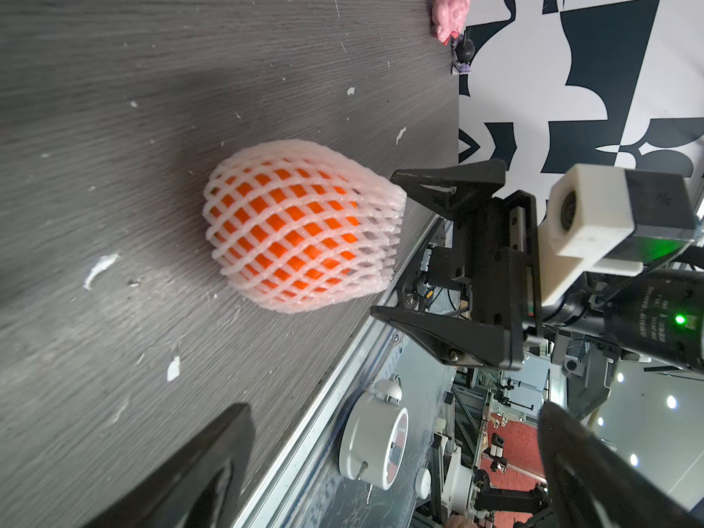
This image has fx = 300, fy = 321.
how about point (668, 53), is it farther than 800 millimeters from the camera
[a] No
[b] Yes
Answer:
[a]
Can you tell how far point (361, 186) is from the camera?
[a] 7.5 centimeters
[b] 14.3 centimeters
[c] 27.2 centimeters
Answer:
[b]
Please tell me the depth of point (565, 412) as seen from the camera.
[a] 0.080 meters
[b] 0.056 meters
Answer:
[a]
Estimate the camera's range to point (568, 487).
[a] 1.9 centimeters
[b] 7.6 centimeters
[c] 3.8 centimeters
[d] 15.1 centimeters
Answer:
[b]
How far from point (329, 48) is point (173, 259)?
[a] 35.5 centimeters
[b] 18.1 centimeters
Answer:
[b]
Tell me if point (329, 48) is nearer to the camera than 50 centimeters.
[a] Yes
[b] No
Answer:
[a]
